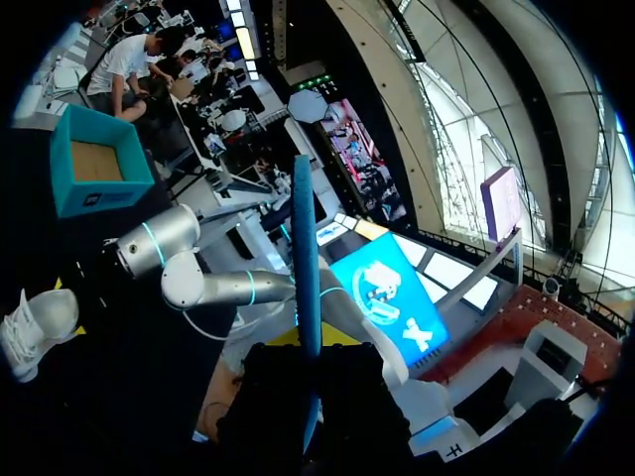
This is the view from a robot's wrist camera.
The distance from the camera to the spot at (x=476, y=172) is 3.87 meters.
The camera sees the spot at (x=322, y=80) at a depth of 5.14 meters.
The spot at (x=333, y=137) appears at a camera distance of 5.83 meters.
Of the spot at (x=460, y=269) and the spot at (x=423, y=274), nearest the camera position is the spot at (x=460, y=269).
